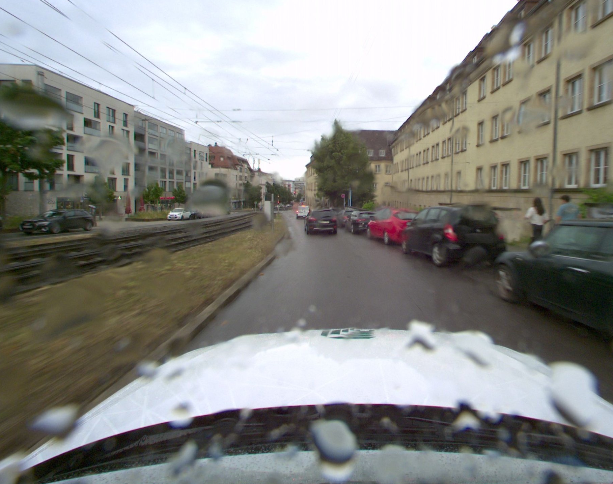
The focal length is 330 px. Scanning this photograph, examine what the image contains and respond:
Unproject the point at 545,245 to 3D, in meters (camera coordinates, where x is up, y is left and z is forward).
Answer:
(-0.05, -3.30, 4.19)

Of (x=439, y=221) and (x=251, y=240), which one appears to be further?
(x=251, y=240)

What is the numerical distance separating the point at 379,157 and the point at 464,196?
141 feet

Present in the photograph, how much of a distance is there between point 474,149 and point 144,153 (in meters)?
62.1

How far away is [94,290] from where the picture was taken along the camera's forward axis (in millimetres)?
5614

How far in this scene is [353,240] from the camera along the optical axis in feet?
51.4

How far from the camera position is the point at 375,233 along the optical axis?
15027 millimetres

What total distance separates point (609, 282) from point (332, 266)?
597 cm

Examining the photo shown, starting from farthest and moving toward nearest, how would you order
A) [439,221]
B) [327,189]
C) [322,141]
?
[322,141], [327,189], [439,221]

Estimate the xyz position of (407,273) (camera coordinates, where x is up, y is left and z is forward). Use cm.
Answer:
(-71, -234, 738)

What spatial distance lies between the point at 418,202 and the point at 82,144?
51013 millimetres

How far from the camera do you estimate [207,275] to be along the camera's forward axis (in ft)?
22.5

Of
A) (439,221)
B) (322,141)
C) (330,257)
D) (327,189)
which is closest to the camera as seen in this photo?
(439,221)

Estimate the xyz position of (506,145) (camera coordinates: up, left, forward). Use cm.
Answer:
(678, -1438, 2132)

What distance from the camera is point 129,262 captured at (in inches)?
336

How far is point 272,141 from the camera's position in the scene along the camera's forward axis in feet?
85.1

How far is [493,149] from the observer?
23.3m

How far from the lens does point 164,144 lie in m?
74.0

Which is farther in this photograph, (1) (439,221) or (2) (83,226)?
(2) (83,226)

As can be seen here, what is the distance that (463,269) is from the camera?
7.75m

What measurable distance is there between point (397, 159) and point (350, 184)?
2343cm

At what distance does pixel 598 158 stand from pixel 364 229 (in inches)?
472

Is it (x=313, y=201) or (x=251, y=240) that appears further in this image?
(x=313, y=201)
